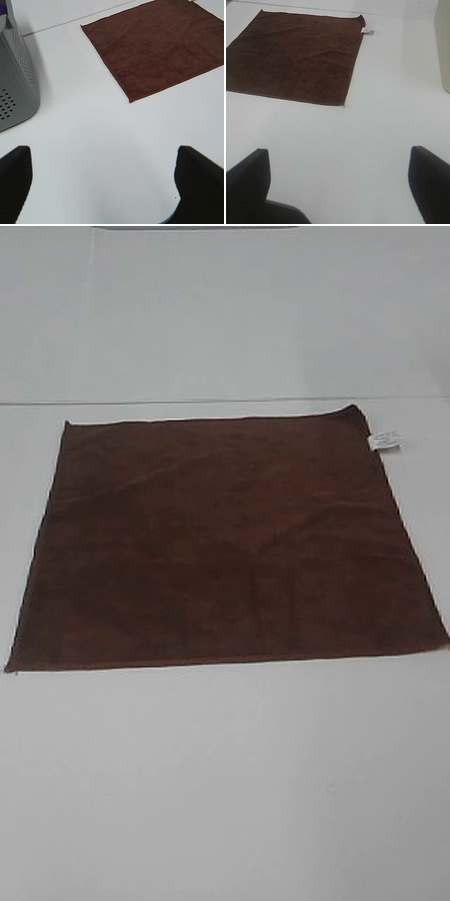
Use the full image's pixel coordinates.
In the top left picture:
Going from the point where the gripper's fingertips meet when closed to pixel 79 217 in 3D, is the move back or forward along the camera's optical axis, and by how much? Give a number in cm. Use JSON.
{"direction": "forward", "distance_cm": 22.5}

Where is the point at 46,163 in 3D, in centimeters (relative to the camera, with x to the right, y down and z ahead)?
(-11.6, 8.9, 40.5)

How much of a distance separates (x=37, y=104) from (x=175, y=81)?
0.956 ft

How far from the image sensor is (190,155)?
0.11 meters

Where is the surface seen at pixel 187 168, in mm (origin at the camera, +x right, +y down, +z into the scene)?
(35, 26, 109)

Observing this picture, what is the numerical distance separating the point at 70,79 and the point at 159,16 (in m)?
0.32

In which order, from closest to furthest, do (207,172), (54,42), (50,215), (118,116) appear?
(207,172), (50,215), (118,116), (54,42)

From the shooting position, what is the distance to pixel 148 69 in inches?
20.50

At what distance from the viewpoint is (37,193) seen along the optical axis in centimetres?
37.4

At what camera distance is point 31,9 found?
76.2 cm

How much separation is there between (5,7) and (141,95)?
1.226 ft

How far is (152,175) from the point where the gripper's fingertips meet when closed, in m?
0.27

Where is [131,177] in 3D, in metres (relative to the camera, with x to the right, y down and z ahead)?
(0.031, 0.104, 0.375)

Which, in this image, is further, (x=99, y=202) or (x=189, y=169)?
(x=99, y=202)

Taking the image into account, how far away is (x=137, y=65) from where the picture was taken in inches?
20.95

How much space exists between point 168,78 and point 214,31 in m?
0.20

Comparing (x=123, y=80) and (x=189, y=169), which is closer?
(x=189, y=169)

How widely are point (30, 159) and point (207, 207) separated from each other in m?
0.08

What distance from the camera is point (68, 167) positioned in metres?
0.40

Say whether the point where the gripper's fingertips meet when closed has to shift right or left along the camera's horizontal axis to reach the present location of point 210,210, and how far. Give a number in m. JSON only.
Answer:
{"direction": "right", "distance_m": 0.041}

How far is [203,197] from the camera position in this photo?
9.7 centimetres

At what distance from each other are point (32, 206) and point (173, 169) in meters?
0.23

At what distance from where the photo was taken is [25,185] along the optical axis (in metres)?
0.11

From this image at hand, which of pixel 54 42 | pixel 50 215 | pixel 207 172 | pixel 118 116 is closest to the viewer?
pixel 207 172

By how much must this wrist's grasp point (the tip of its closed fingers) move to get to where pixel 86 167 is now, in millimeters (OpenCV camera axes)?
(-40, 68, 270)

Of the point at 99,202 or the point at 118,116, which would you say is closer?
the point at 99,202

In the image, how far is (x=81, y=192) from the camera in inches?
14.47
